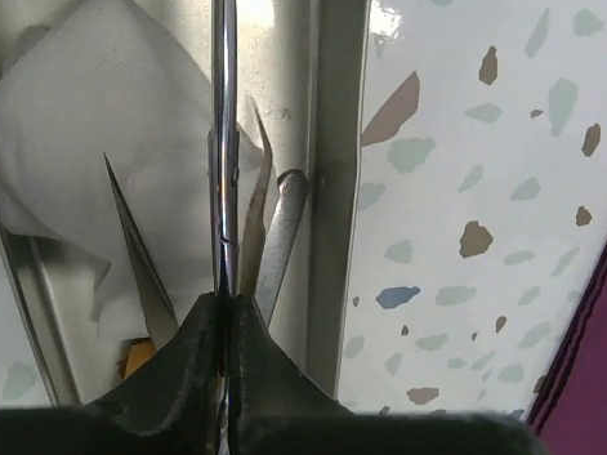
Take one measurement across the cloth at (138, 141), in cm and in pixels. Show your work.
Real size ≈ 5.9 cm
Edge pixels: (38, 235), (206, 80)
Apparent size = sqrt((206 - 38)^2 + (235 - 80)^2) = 229 px
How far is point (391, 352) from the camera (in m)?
0.22
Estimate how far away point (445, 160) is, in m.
0.18
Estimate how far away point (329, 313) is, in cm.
17.7
